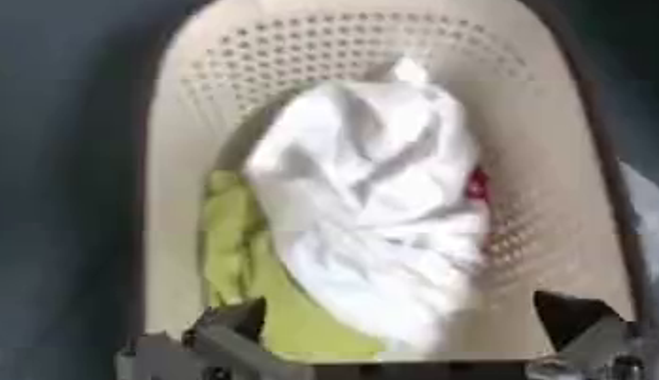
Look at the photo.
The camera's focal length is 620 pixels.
**What's the spatial distance between the green cloth at x=233, y=246 and the basket at x=342, y=44, in cm? Leave out the unit.**
18

**i need the depth for the green cloth at x=233, y=246
(in cm) Leave out the unit.**
48

**Is the camera more than 30 cm away from point x=312, y=227? Return a boolean.**
true

**Determine the additional camera distance of the basket at x=342, y=44 over point x=612, y=269. (in cm) Leave out the unit.**
12

**What's the z-distance of the white cloth at x=378, y=197 from the camera, in cm? Leave out the unit.**
48

**what depth is point x=301, y=51 at
(in cm) Leave out the unit.**
50

